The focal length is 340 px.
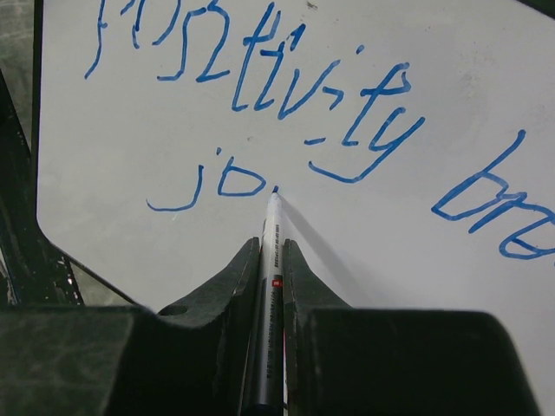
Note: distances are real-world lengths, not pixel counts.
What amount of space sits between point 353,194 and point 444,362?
0.491ft

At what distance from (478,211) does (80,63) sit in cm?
23.6

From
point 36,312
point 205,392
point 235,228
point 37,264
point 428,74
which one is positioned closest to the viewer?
point 36,312

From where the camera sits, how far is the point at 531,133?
14.1cm

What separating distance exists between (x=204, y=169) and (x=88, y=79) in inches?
3.54

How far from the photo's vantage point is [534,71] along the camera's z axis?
0.133m

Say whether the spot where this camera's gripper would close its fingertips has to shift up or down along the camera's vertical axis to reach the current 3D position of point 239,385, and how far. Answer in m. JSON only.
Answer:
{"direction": "down", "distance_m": 0.027}

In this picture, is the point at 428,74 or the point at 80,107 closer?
the point at 428,74

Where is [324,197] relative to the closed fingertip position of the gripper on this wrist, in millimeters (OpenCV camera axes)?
(27, -23, 36)

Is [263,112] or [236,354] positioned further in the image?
[263,112]

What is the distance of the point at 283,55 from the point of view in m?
0.162

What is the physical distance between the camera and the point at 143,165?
218mm

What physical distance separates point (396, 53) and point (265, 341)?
0.127 meters

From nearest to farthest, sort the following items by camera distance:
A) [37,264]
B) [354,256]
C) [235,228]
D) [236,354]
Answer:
1. [236,354]
2. [354,256]
3. [235,228]
4. [37,264]

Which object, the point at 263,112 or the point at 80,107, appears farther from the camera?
the point at 80,107

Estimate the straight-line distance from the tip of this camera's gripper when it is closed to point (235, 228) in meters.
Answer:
0.069

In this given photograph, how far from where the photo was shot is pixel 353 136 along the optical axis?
167mm

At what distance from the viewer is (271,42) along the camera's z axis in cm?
16.2

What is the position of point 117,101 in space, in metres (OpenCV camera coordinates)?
(-0.100, -0.063, 0.205)

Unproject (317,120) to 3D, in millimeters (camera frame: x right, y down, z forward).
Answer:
(17, -43, 169)

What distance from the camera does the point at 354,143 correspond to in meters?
0.168

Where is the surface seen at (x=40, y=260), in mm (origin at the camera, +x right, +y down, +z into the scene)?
(-255, 57, 355)

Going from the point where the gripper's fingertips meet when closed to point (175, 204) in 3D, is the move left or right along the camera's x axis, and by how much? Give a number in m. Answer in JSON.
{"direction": "left", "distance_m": 0.065}

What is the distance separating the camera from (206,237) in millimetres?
224

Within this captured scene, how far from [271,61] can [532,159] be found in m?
0.125

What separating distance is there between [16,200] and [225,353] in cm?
41.7

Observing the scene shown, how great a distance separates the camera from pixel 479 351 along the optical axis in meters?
0.032
